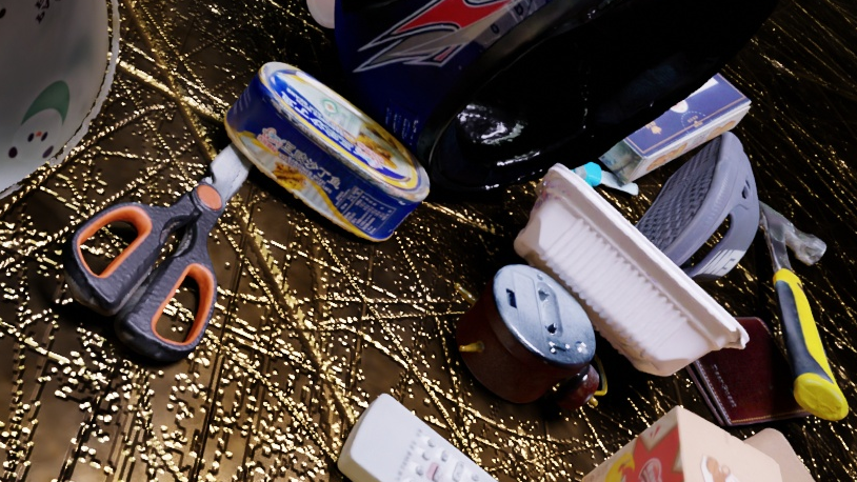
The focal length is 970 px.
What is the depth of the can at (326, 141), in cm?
67.8
